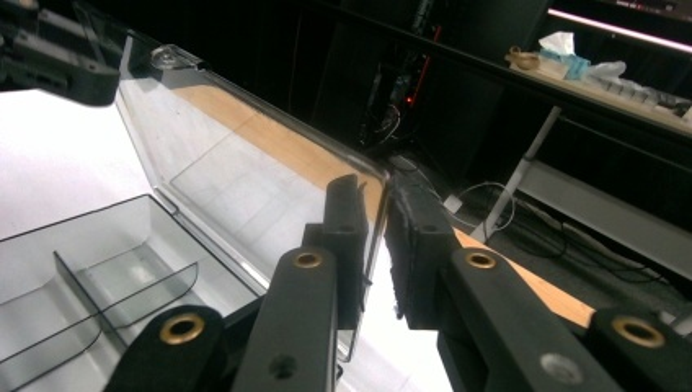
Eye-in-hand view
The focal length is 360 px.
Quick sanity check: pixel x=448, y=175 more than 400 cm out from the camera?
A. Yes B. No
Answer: B
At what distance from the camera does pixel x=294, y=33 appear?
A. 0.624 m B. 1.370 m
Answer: B
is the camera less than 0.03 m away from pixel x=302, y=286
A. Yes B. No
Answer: B
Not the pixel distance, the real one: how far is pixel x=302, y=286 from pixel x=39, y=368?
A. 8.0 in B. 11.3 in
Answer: A
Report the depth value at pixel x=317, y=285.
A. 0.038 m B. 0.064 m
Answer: B
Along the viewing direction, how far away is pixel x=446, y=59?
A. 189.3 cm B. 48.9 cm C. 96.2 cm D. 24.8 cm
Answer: C
